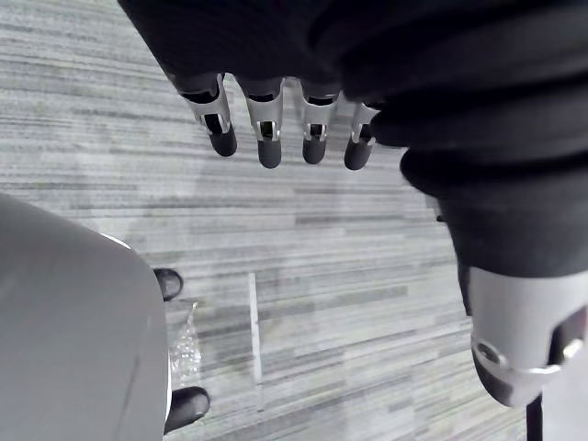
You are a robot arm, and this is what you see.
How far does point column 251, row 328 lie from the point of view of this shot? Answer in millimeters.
Depth: 624 millimeters.
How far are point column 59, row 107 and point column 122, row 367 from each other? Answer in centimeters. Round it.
Roughly 62 centimeters in a straight line.
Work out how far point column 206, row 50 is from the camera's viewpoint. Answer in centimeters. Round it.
7 centimeters from the camera.
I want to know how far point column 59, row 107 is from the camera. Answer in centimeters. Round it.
51 centimeters, roughly.
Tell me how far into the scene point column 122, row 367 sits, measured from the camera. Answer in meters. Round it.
It's about 0.10 meters away.
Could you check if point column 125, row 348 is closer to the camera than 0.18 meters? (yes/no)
Yes
